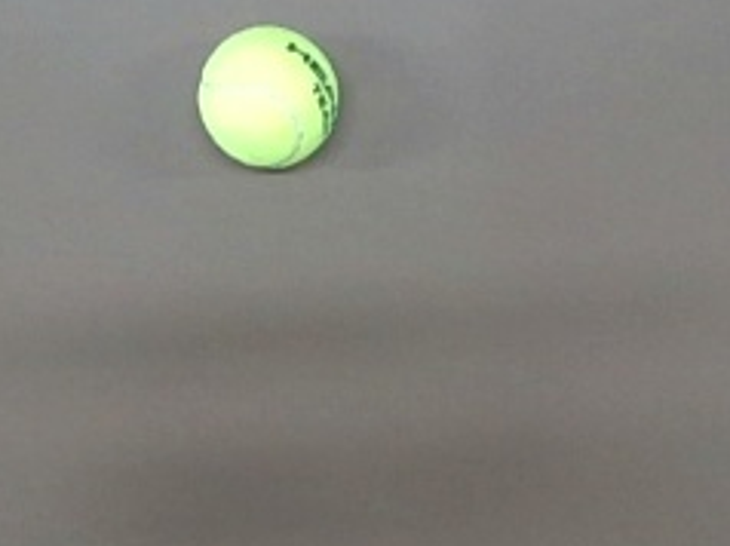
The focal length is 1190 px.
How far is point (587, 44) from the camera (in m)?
0.584
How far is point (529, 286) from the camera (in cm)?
61.0
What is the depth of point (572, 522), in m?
0.638
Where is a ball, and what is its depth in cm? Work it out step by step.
Pixel: (271, 99)
Edge pixels: (268, 26), (268, 170)
Size in pixels = 170 − 26 = 144 px
Real size ≈ 6.6 cm
Distance = focal length × real size ÷ size in pixels = 1190 × 6.6 ÷ 144 = 54.5 cm
